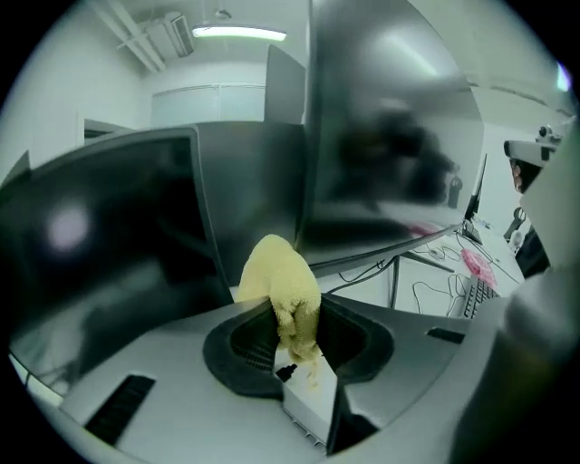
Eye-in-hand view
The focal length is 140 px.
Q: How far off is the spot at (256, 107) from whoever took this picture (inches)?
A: 70.9 in.
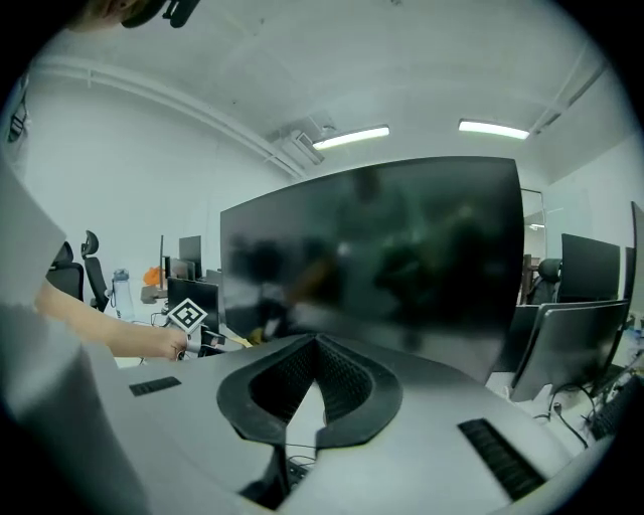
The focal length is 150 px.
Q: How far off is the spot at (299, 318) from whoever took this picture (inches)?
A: 10.6 in.
